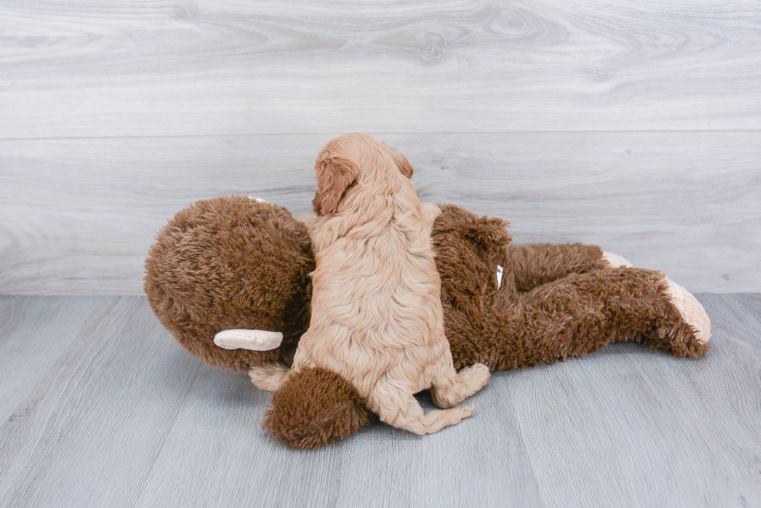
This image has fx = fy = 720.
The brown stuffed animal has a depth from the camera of 0.745 m.
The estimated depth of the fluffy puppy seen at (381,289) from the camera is 0.665 m.
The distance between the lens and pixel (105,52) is 0.832 m.
